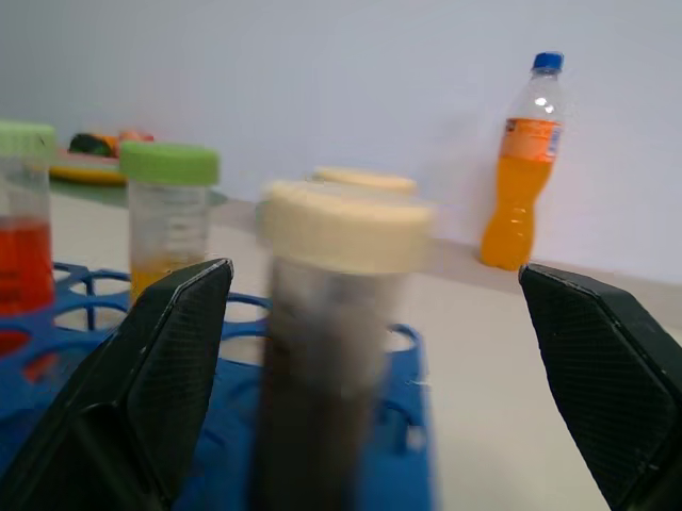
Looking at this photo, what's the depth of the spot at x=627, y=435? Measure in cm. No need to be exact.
6

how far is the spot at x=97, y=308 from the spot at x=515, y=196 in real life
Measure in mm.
455

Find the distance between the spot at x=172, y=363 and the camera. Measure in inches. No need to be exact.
3

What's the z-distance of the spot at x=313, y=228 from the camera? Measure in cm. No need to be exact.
8

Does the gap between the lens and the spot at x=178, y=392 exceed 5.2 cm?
yes

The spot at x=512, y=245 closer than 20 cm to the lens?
no

